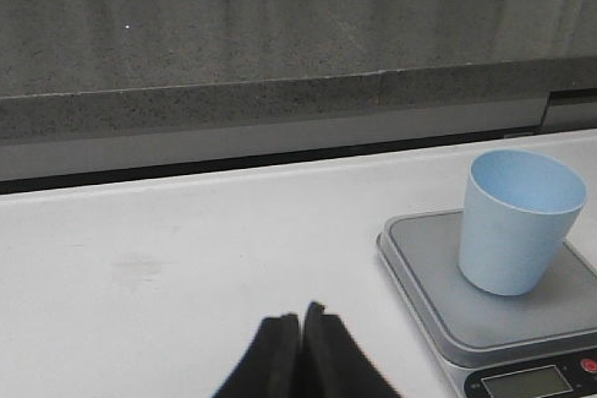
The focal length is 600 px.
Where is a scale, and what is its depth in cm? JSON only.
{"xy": [545, 363], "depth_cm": 39.9}
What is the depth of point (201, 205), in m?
0.55
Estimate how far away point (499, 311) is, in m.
0.41
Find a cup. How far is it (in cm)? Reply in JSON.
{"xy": [511, 243], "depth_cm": 38.5}
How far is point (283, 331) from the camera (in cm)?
10.4
